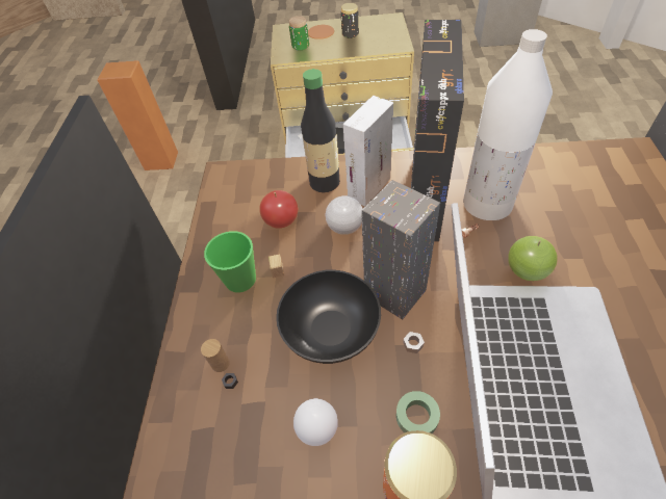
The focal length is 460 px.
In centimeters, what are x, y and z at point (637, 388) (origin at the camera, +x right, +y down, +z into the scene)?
(40.7, 18.6, 61.6)

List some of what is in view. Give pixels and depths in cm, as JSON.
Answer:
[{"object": "box", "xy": [438, 111], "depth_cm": 58.9}, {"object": "bottle", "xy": [318, 136], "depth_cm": 77.9}, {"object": "ball", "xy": [315, 422], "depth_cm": 56.4}, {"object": "nut", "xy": [410, 346], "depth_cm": 66.1}]

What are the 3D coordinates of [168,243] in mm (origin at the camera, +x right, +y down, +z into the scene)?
(-420, -15, 1174)

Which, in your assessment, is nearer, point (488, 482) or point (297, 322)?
point (488, 482)

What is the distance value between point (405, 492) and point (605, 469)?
0.876ft

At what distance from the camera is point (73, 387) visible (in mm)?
766

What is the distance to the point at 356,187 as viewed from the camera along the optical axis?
82.9cm

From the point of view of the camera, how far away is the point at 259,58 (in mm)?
2520

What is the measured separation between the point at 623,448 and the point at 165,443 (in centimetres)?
58.0

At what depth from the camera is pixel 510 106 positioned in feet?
2.08

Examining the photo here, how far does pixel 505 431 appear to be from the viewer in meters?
0.58

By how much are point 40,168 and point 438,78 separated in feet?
2.04

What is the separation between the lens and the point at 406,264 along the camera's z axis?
592 mm

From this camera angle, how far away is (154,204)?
6.170 ft

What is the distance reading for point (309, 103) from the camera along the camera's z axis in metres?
0.75

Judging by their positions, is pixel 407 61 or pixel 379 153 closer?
pixel 379 153

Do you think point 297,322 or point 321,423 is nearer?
point 321,423

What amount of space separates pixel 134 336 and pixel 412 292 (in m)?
0.63
